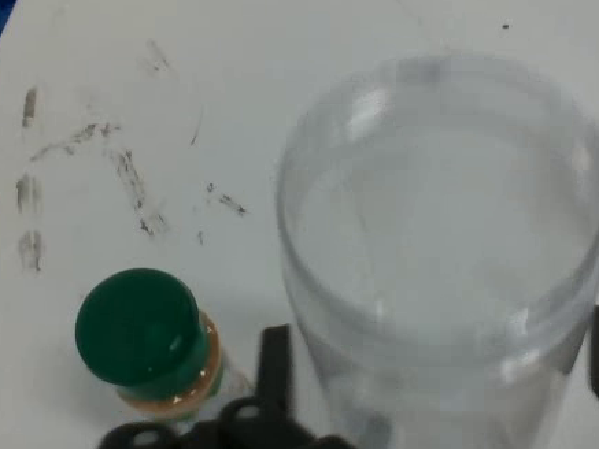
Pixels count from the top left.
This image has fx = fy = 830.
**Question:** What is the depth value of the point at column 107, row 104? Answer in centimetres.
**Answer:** 41.1 cm

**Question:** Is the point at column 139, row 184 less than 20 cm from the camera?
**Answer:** No

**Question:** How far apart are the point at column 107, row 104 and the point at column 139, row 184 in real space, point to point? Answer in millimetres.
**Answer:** 51 mm

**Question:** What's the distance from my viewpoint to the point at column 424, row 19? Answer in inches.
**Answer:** 16.1 in

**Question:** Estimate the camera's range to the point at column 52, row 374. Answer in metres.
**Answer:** 0.348 m

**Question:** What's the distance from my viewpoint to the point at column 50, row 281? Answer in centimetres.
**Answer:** 36.9 cm

